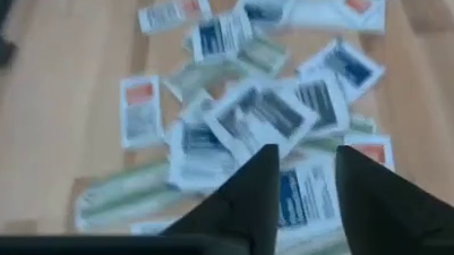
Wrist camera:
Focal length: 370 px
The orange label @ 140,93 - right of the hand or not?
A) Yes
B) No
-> B
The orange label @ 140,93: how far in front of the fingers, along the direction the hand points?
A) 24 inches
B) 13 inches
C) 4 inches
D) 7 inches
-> D
